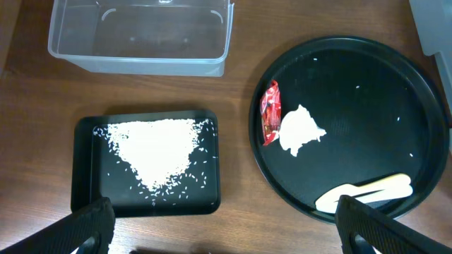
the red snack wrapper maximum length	10.0 cm
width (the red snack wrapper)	3.8 cm
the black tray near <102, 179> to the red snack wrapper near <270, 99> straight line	35.6 cm
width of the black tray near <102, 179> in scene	26.7 cm
